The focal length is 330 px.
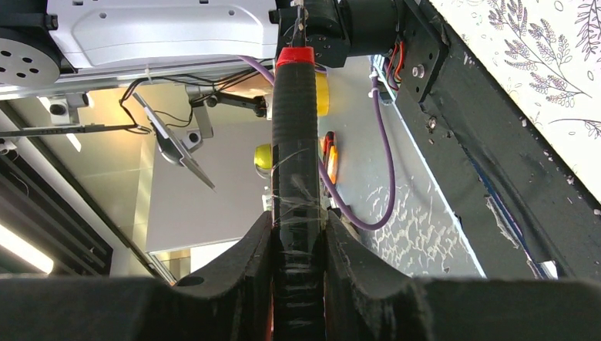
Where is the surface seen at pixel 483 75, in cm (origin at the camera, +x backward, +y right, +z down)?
(-26.5, 14.6, -7.6)

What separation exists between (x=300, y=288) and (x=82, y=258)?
4284 mm

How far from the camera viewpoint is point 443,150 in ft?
1.078

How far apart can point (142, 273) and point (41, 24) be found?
4429 mm

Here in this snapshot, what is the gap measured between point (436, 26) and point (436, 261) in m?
0.246

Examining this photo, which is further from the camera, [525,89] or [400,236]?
[400,236]

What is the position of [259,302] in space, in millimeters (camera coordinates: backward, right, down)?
(-86, -11, 34)

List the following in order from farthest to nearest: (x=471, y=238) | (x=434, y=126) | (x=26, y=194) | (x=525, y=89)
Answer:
(x=26, y=194) → (x=434, y=126) → (x=471, y=238) → (x=525, y=89)

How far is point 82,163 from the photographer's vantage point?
318.5 cm

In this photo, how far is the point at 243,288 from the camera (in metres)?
0.067

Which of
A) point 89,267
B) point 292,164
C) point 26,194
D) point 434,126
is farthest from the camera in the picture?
point 89,267

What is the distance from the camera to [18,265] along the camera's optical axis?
8.404 ft

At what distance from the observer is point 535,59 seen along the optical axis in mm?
217

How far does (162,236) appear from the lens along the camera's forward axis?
220.0 cm

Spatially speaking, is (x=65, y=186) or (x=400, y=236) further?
(x=65, y=186)

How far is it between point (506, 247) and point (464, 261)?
0.065 m

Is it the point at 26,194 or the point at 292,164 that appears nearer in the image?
the point at 292,164

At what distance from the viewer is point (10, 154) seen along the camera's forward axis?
8.602 ft

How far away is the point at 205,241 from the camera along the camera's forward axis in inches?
84.93

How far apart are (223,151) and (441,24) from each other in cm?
234.9

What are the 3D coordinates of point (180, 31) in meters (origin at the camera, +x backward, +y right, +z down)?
(-0.313, -0.112, -0.130)

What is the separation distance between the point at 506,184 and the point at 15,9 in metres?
0.413

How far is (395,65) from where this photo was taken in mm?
388
